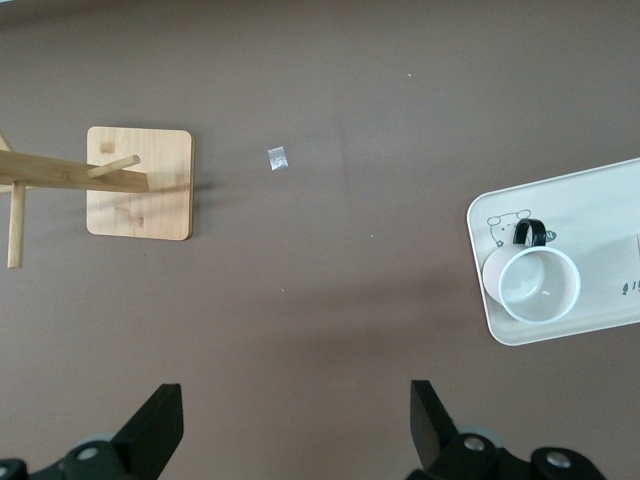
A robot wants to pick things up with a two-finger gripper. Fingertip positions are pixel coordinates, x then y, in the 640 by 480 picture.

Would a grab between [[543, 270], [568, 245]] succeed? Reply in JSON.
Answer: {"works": true}

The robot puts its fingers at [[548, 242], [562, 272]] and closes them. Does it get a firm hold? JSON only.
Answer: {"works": false, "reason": "too_narrow"}

